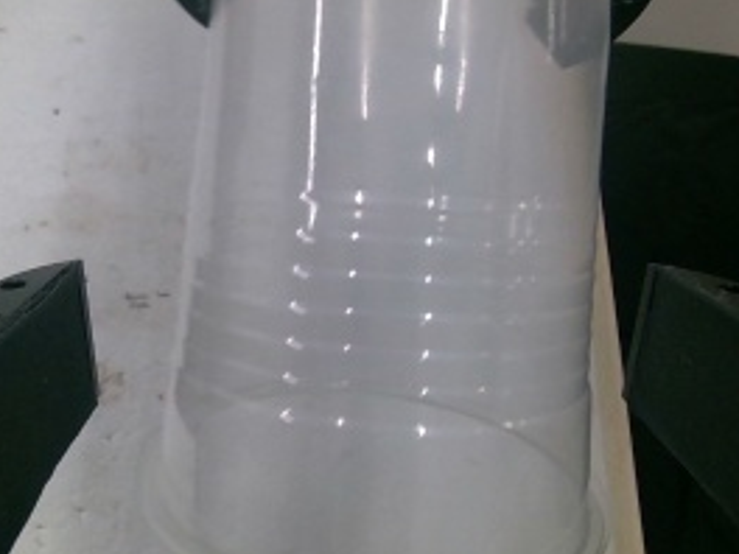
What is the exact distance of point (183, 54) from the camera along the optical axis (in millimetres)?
240

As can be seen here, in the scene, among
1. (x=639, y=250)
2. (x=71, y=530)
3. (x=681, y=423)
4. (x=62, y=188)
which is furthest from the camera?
(x=639, y=250)

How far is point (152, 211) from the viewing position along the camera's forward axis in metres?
0.222

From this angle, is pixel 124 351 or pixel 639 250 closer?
pixel 124 351

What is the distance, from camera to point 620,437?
0.719 feet

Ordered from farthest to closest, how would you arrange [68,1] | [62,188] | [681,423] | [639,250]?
[639,250]
[68,1]
[62,188]
[681,423]

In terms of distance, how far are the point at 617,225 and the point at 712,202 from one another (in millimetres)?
59

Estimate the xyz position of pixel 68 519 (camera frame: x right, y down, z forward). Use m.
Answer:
(-0.101, 0.081, 0.192)

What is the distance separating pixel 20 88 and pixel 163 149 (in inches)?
2.59

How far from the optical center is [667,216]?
1.234 ft

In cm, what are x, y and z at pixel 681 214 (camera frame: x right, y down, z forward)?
(18.2, -3.7, 37.7)

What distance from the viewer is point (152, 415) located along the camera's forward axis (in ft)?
0.668

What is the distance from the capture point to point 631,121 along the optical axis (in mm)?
386

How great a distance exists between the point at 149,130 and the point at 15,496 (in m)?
0.184

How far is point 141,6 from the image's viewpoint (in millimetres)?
245

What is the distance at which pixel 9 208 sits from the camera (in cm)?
21.7

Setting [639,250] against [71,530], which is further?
[639,250]

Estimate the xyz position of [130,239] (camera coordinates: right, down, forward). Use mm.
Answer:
(-89, -14, 218)

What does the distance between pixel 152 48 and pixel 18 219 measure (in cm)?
8.7

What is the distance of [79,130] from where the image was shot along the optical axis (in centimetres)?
22.8

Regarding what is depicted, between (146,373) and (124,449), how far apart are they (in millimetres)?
27

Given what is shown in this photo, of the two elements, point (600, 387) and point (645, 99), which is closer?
point (600, 387)

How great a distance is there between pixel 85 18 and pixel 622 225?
305 millimetres
